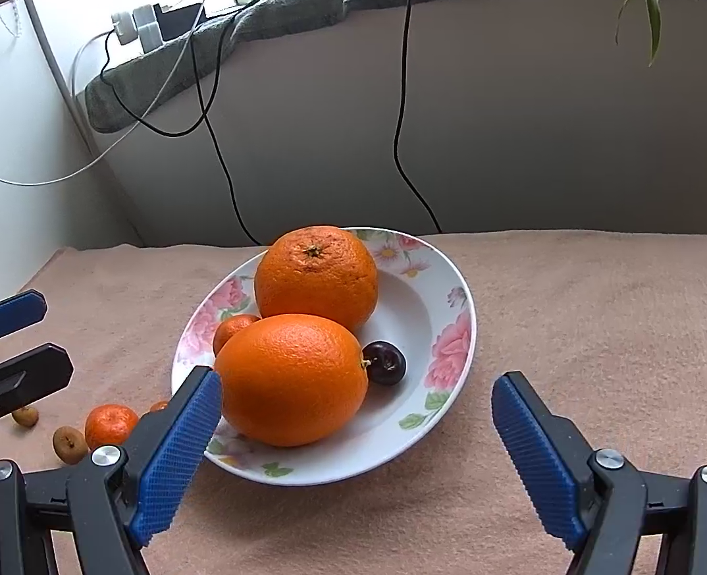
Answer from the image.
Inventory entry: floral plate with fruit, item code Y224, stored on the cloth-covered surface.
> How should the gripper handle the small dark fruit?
Pinch it gently to avoid crushing it.
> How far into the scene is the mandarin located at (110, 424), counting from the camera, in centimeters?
~20.5cm.
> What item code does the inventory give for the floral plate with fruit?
The item code for the floral plate with fruit is Y224.
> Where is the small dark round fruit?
It is on the plate, next to the front large orange fruit.
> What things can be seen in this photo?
Orange fruits, a dark cherry, small brown fruits, a floral plate, cloths, cables, gripper jaws
